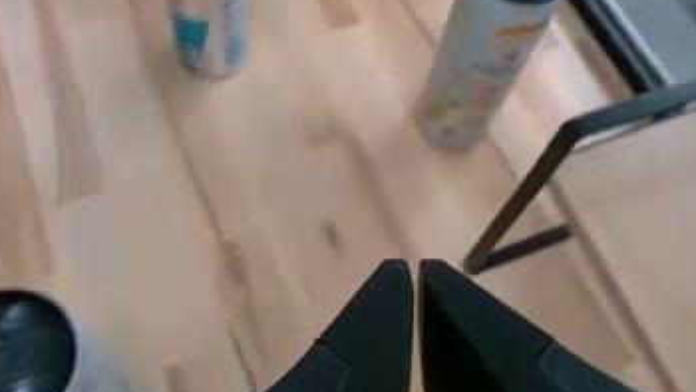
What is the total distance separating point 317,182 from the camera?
0.455 meters

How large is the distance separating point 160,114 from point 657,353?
13.88 inches

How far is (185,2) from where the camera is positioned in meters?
0.413

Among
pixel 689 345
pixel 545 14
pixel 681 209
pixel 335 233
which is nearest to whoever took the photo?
pixel 689 345

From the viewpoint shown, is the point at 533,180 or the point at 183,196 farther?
the point at 183,196

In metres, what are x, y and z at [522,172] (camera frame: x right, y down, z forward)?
(0.129, -0.018, 0.475)

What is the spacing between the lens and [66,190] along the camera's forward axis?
1.425ft

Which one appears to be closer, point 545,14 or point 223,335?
point 545,14

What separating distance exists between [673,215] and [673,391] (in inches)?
3.21

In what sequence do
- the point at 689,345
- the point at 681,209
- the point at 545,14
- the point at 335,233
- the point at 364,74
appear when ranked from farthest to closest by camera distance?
the point at 364,74 > the point at 335,233 > the point at 545,14 > the point at 681,209 > the point at 689,345

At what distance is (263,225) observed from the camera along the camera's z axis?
437 mm

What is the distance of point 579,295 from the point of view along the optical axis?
17.20 inches

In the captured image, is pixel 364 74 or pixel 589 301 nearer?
pixel 589 301

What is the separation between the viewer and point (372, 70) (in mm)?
502

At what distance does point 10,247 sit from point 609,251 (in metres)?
0.354

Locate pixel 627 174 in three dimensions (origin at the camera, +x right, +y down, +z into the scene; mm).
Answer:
(135, -11, 308)

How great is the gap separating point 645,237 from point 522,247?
15.3 cm

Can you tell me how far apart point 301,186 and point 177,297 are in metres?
0.111

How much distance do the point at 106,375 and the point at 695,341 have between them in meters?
0.252

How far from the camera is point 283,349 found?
15.83 inches

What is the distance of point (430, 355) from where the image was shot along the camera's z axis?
0.299 feet

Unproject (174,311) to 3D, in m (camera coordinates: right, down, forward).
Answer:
(-0.108, 0.071, 0.406)

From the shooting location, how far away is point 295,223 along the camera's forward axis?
17.31 inches
